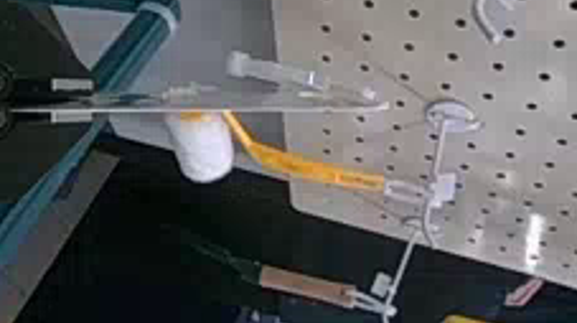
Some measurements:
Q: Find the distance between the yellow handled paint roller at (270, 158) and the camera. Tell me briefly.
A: From the lens, the yellow handled paint roller at (270, 158) is about 15.0 inches away.
